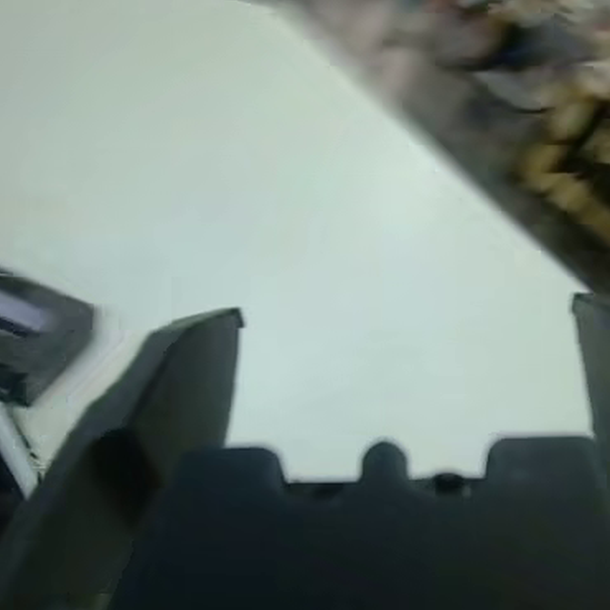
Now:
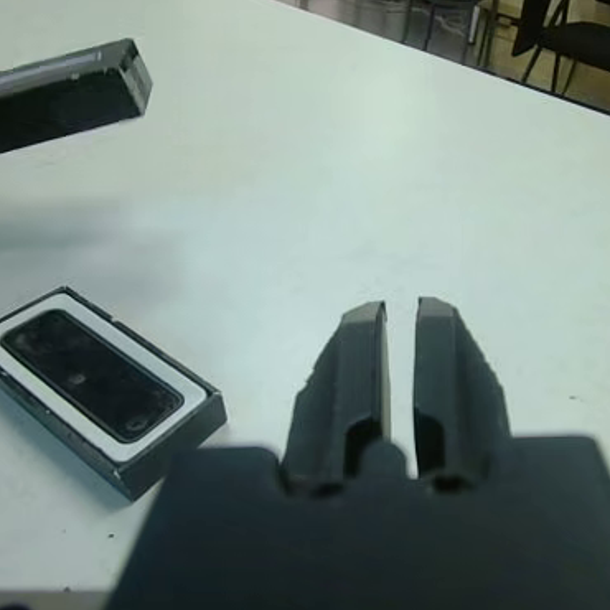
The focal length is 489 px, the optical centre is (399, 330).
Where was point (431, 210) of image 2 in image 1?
[407, 373]
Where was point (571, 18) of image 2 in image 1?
[605, 159]
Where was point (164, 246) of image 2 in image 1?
[125, 344]
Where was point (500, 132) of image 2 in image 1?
[500, 295]
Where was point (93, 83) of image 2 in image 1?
moved
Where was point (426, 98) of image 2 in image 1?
[444, 232]
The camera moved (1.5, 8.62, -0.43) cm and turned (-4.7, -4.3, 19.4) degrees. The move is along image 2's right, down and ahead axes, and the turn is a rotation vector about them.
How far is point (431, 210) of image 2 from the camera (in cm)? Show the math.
Same point in image 1: (407, 373)
Lens distortion: small
Without the rotation = (407, 373) rotated by (4.7, 4.3, -19.4) degrees = (450, 322)
Parallax in y = 322 - 210 = 112 px
Pixels from centre = 322 - 330 = -8 px
Depth = (focal length × move down - pixels from centre × move ahead) / parallax = (489 × 8.62 - (-8) × (-0.43)) / 112 = (4215.18 - 3.44) / 112 = 4211.74 / 112 = 37.6 cm
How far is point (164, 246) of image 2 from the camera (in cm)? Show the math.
Same point in image 1: (125, 344)
Lens distortion: small
Without the rotation = (125, 344) rotated by (4.7, 4.3, -19.4) degrees = (185, 385)
Parallax in y = 385 - 246 = 139 px
Pixels from centre = 385 - 330 = 55 px
Depth = (focal length × move down - pixels from centre × move ahead) / parallax = (489 × 8.62 - 55 × (-0.43)) / 139 = (4215.18 - (-23.65)) / 139 = 4238.83 / 139 = 30.5 cm
